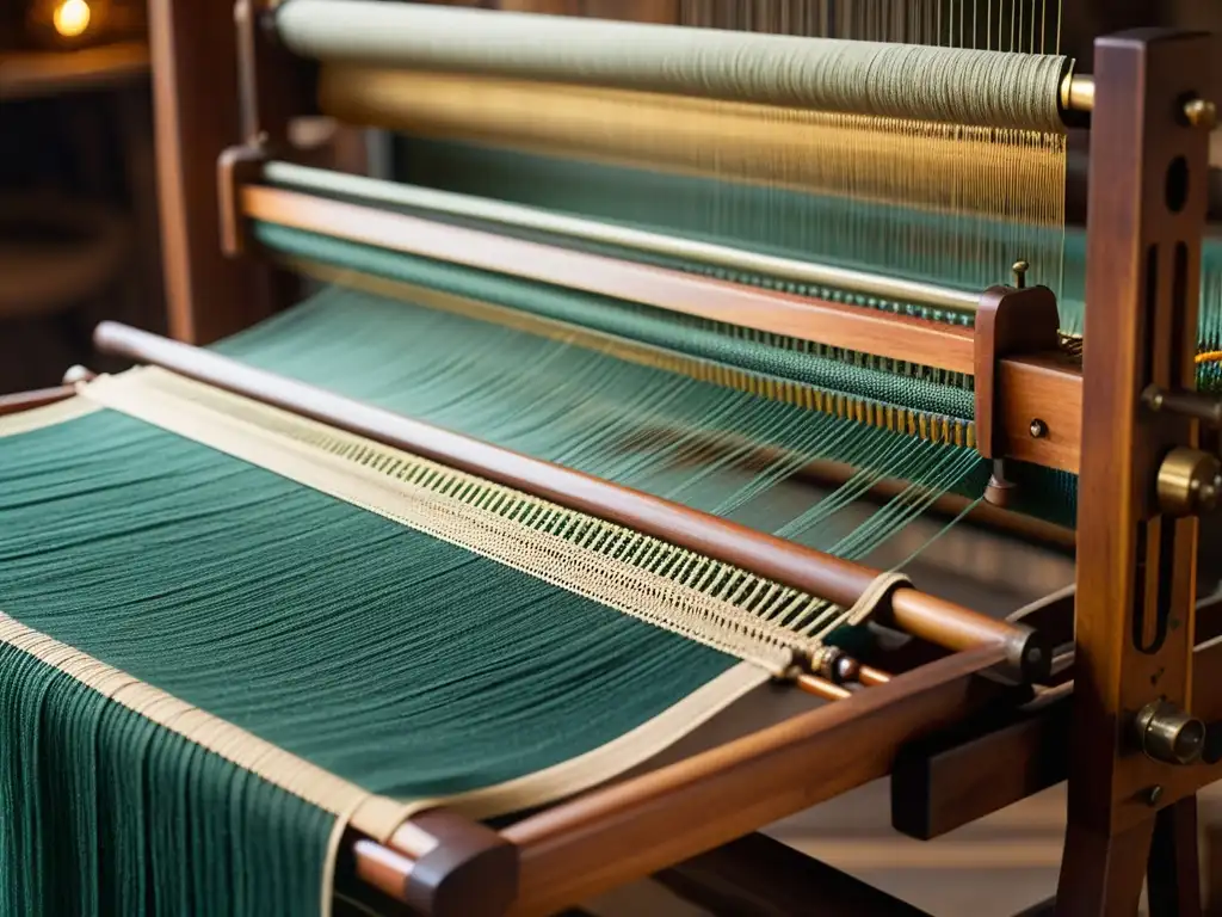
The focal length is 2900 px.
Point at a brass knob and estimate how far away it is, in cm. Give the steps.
Position in the image: (1170, 733)
Edges: (1136, 715), (1203, 752)
Apparent size = √((1203 - 1136)² + (752 - 715)²) = 77 px
Real size ≈ 5.0 cm
Distance from the camera = focal length × real size / apparent size = 2900 × 5.0 / 77 = 188.3 cm
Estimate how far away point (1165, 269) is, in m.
1.863
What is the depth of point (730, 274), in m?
2.254
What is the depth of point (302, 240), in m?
2.653
